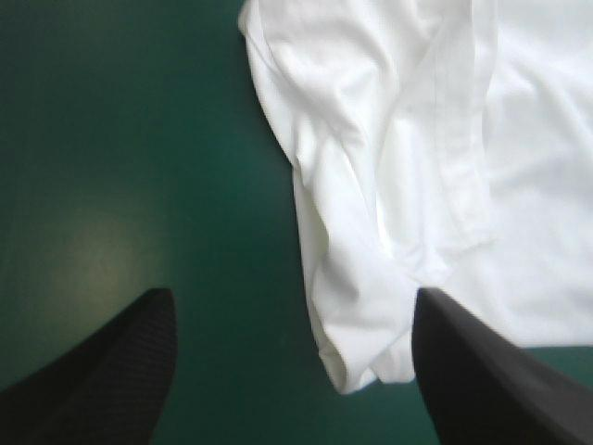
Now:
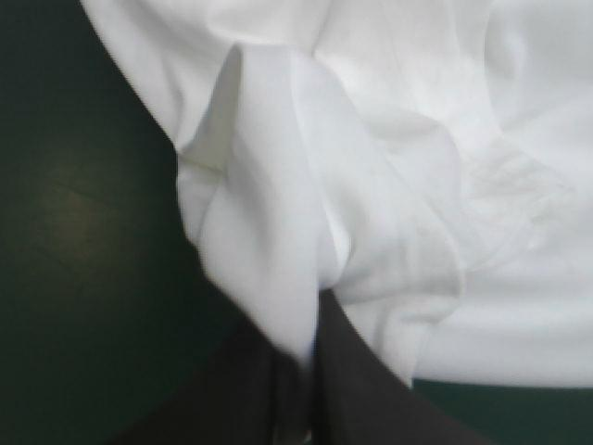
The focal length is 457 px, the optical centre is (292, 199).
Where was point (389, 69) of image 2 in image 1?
[424, 112]
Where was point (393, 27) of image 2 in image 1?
[427, 88]
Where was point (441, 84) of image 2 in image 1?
[457, 124]
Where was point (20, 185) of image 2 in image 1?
[181, 172]
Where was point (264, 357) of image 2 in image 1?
on the gripper
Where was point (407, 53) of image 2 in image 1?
[436, 104]
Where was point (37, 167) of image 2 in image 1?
[194, 161]
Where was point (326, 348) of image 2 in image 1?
on the gripper
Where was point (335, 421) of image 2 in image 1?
on the gripper
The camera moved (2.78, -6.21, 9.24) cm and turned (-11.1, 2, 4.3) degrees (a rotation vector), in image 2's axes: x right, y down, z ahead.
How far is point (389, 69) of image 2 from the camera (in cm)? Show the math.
Same point in image 1: (424, 112)
Lens distortion: small
Corrected for the turn = (424, 112) rotated by (11.1, -2, -4.3) degrees = (404, 7)
Parallax in y = 7 - 69 = -62 px
Pixels from centre = 7 - 199 = -192 px
Depth = (focal length × move down - pixels from centre × move ahead) / parallax = (457 × (-6.21) - (-192) × 9.24) / (-62) = (-2837.97 - (-1774.08)) / (-62) = -1063.89 / (-62) = 17.2 cm
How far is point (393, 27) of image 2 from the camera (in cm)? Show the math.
Same point in image 1: (427, 88)
Lens distortion: small
Corrected for the turn = (427, 88) rotated by (11.1, -2, -4.3) degrees = (406, -20)
Parallax in y = -20 - 27 = -47 px
Pixels from centre = -20 - 199 = -219 px
Depth = (focal length × move down - pixels from centre × move ahead) / parallax = (457 × (-6.21) - (-219) × 9.24) / (-47) = (-2837.97 - (-2023.56)) / (-47) = -814.41 / (-47) = 17.3 cm
